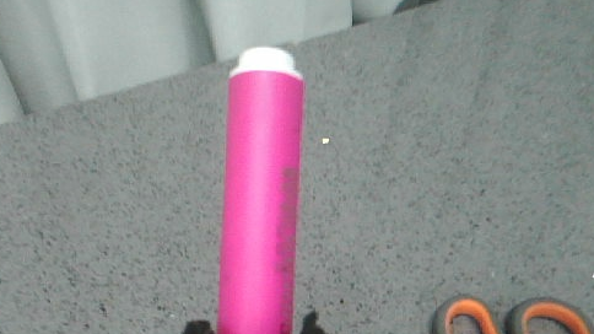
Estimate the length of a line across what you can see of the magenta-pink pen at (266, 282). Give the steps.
Physical size ≈ 1.3 cm
Edges: (220, 281), (294, 284)
Size in the image = √((294 - 220)² + (284 - 281)²) = 74 px
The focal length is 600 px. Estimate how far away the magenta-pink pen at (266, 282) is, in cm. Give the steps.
Distance from the camera = focal length · physical size / size in the image = 600 · 1.3 / 74 = 10.5 cm
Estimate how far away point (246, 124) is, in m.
0.110
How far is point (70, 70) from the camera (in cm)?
43.5
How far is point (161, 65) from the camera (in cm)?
46.3
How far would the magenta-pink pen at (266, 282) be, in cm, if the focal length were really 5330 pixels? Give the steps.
Distance from the camera = focal length · physical size / size in the image = 5330 · 1.3 / 74 = 93.6 cm
